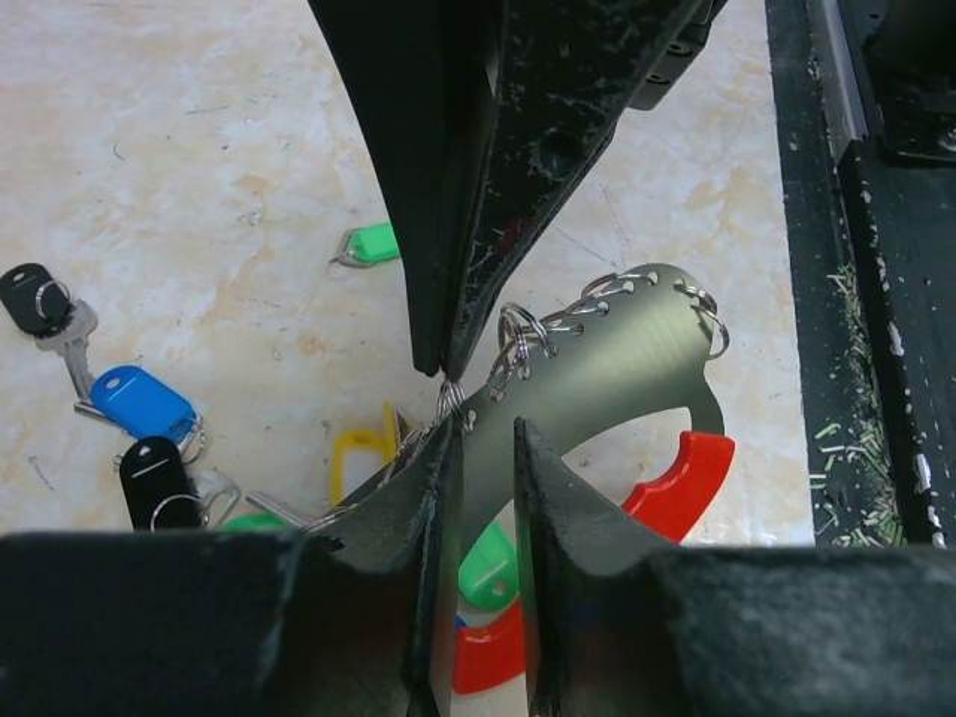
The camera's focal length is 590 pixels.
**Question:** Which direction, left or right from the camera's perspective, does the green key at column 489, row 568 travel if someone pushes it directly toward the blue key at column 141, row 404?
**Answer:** Left

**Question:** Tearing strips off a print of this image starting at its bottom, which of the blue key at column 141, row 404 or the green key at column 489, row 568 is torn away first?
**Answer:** The green key

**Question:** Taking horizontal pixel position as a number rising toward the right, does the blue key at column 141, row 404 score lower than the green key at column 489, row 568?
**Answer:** Yes

